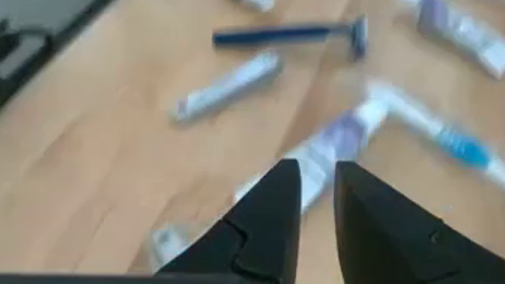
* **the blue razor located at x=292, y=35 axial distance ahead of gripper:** 26.6 centimetres
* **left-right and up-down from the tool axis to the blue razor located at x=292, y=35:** 0.2 centimetres to the left / 3.2 centimetres down
